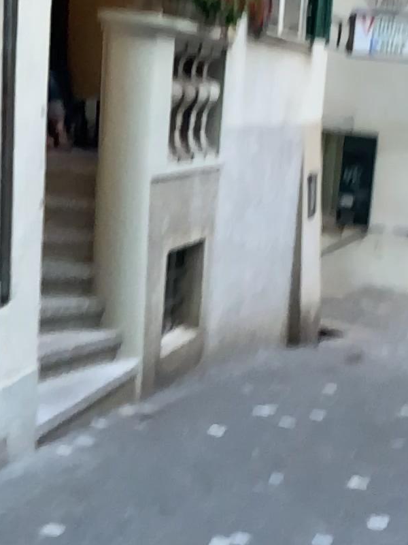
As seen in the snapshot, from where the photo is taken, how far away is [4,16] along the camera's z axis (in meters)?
4.47

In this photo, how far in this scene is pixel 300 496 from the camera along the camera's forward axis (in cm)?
476

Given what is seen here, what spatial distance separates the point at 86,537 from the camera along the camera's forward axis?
3911 mm

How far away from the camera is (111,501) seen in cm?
439

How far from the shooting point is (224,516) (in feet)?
14.3

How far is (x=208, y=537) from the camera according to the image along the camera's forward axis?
407 cm
